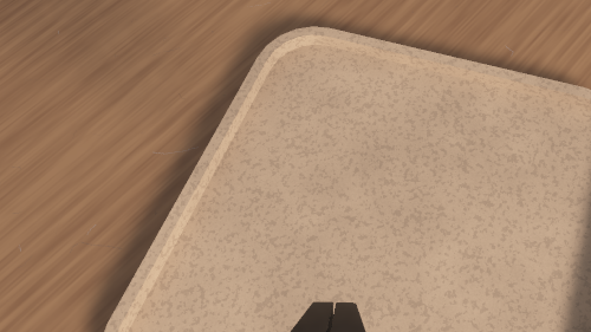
[request] Question for the scene: gripper goes 2.8 inches ahead in its facing direction — is the tray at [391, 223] still beyond it? Write 1 for yes and 0 for no.
[reply] 1
[request] How far is it from the fingertips to the point at [423, 303]? Answer in inches. Reply in plain English.
[reply] 4 inches away.
[request] On which side, left or right, of the fingers is the tray? Reply in plain English.
[reply] It's right for the tray.
